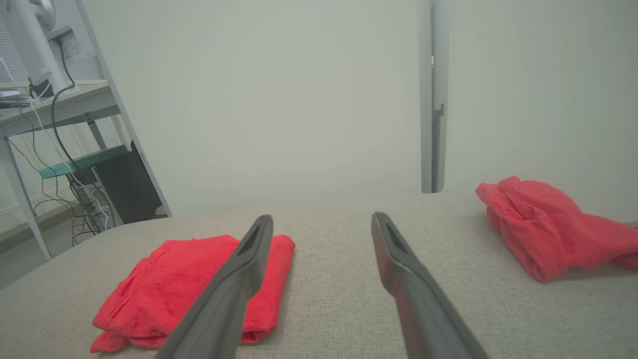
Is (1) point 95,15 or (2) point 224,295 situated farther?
(1) point 95,15

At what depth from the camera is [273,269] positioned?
0.30 metres

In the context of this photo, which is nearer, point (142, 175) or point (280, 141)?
point (280, 141)

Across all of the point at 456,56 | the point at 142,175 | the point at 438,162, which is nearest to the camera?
the point at 456,56

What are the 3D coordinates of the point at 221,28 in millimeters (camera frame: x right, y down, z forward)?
(-270, -481, 673)

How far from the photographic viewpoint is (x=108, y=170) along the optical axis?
1.34 meters

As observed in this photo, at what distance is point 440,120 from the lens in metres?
0.68

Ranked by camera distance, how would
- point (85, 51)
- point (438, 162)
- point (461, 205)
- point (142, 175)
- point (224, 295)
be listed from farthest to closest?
1. point (142, 175)
2. point (85, 51)
3. point (438, 162)
4. point (461, 205)
5. point (224, 295)

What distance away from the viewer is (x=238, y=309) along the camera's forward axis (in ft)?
0.23

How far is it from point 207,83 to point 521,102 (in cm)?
87.9

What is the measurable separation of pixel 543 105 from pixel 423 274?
0.81 meters

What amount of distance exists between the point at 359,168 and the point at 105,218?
145.6cm

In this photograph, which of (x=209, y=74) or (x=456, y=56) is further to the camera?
(x=209, y=74)

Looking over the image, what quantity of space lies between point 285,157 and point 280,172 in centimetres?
5.5

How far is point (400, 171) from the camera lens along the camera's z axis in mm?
743

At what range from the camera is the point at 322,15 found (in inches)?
24.80

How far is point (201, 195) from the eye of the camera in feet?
2.93

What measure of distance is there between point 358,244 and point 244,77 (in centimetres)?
61.9

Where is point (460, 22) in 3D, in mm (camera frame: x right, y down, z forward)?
(351, -439, 585)

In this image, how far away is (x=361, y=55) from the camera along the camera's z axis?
25.62 inches

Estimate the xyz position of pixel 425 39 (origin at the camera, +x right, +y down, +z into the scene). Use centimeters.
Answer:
(27.6, -41.4, 61.6)

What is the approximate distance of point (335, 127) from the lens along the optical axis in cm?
72.7

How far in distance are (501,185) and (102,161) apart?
5.690ft
